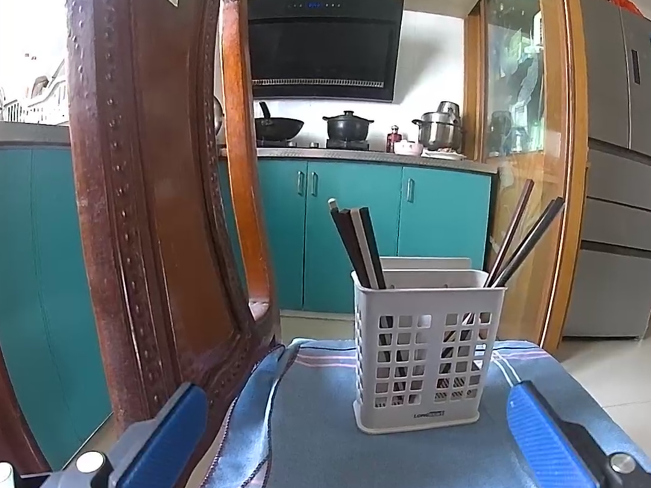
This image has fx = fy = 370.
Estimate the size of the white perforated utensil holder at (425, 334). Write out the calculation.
True span ~ 17.0 cm
Edges: (429, 269), (429, 427)
Span in the image = 427 - 269 = 158 px
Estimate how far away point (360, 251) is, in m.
0.30
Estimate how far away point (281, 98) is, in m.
1.90
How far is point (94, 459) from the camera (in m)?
0.06
